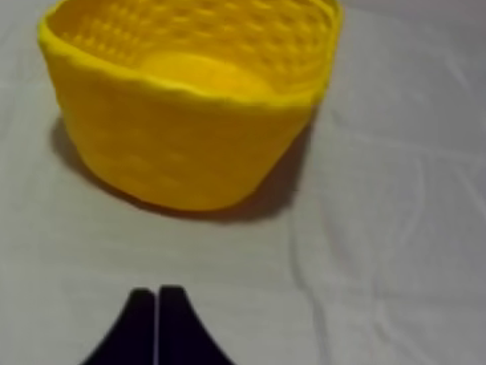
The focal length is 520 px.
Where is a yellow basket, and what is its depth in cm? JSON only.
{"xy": [187, 41], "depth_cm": 46.6}
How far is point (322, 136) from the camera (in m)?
0.42
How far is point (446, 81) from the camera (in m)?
0.52
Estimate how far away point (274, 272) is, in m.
0.32
